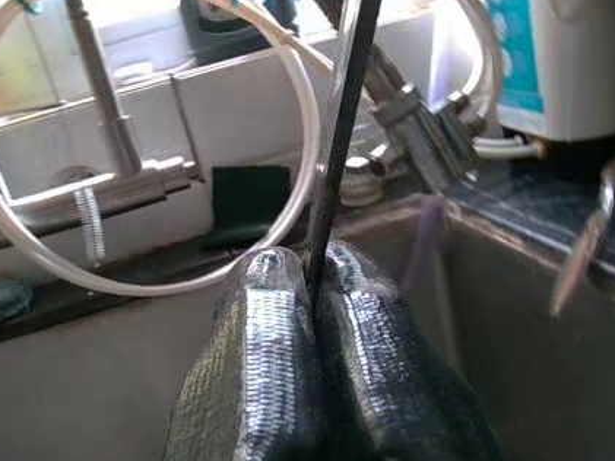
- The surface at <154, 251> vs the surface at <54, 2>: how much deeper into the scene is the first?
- Around 79 millimetres, I think.
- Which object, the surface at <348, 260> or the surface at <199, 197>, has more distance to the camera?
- Looks like the surface at <199, 197>.
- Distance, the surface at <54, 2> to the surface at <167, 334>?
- Straight line: 244 millimetres.
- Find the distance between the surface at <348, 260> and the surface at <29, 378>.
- Roughly 393 millimetres.
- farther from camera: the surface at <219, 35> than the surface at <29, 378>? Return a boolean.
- True
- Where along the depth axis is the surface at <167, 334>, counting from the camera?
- Its depth is about 419 millimetres.
